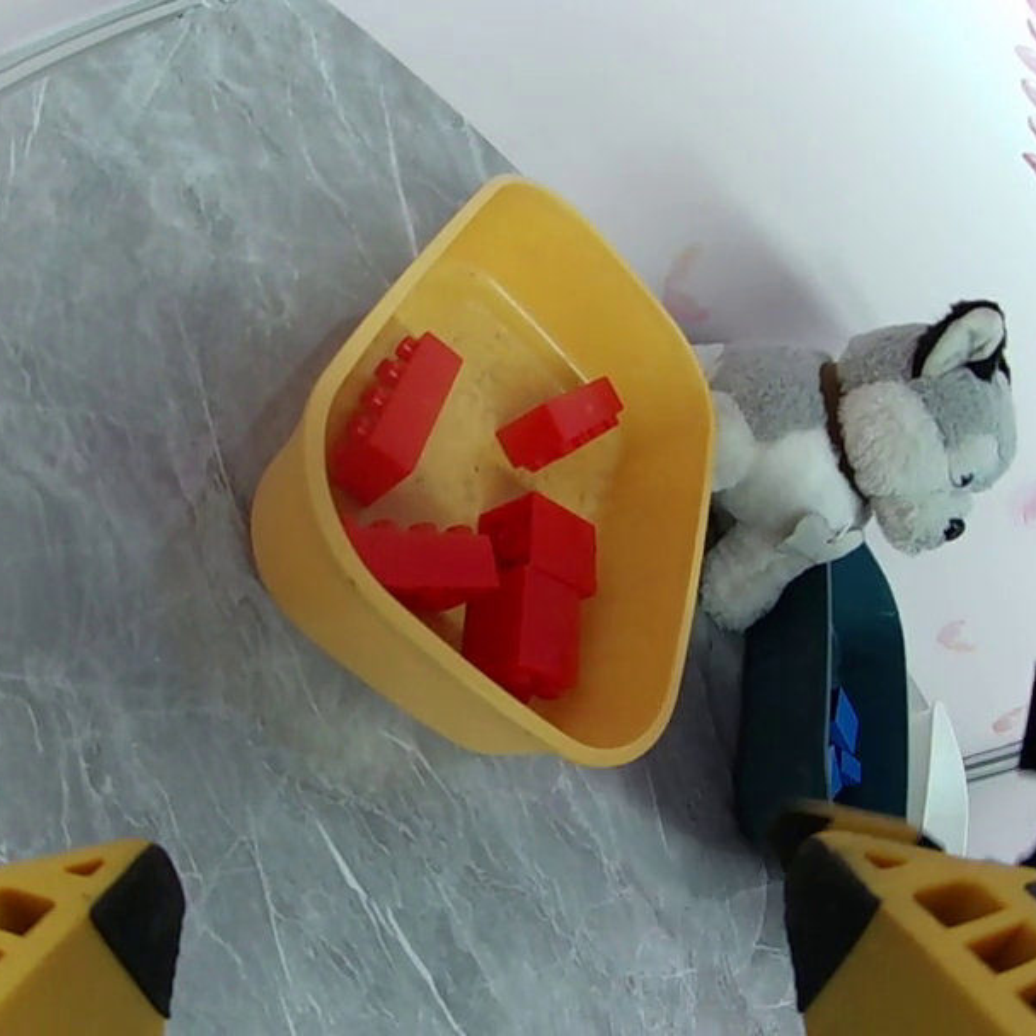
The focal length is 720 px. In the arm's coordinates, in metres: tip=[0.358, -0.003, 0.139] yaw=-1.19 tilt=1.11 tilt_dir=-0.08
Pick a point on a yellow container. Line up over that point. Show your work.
Yellow container: pixel (518, 285)
Where the gripper would land: (190, 850)
Offset right in the image ~ 0.118 m
Offset up in the image ~ 0.274 m
Image right, in the arm's axes = (cos(yaw), sin(yaw)) = (cos(-1.19), sin(-1.19)) = (0.372, -0.928)
Image up, in the arm's axes = (-sin(yaw), cos(yaw)) = (0.928, 0.372)
Move = offset right * image right + offset up * image up = 0.118 * (0.372, -0.928) + 0.274 * (0.928, 0.372) = (0.298, -0.008) m
New position = tip + move = (0.358, -0.003) + (0.298, -0.008) = (0.656, -0.011) m
Distance to move = sqrt(0.298**2 + (-0.008)**2) = 0.298 m
Lined up before moving (within 0.02 m)? 0.298 >= 0.02, so no
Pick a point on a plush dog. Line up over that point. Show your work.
Plush dog: pixel (888, 433)
Where the gripper would land: (190, 850)
Offset right in the image ~ 0.231 m
Offset up in the image ~ 0.173 m
Image right, in the arm's axes = (cos(yaw), sin(yaw)) = (cos(-1.19), sin(-1.19)) = (0.372, -0.928)
Image up, in the arm's axes = (-sin(yaw), cos(yaw)) = (0.928, 0.372)
Move = offset right * image right + offset up * image up = 0.231 * (0.372, -0.928) + 0.173 * (0.928, 0.372) = (0.246, -0.150) m
New position = tip + move = (0.358, -0.003) + (0.246, -0.150) = (0.604, -0.153) m
Distance to move = sqrt(0.246**2 + (-0.150)**2) = 0.288 m
Lined up before moving (within 0.02 m)? 0.288 >= 0.02, so no
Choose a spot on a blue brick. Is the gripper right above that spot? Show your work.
Blue brick: pixel (846, 721)
Where the gripper would land: (190, 850)
Offset right in the image ~ 0.413 m
Offset up in the image ~ 0.077 m
Image right, in the arm's axes = (cos(yaw), sin(yaw)) = (cos(-1.19), sin(-1.19)) = (0.372, -0.928)
Image up, in the arm's axes = (-sin(yaw), cos(yaw)) = (0.928, 0.372)
Move = offset right * image right + offset up * image up = 0.413 * (0.372, -0.928) + 0.077 * (0.928, 0.372) = (0.225, -0.355) m
New position = tip + move = (0.358, -0.003) + (0.225, -0.355) = (0.583, -0.358) m
Distance to move = sqrt(0.225**2 + (-0.355)**2) = 0.420 m
Lined up (within 0.02 m)? 0.420 >= 0.02, so no
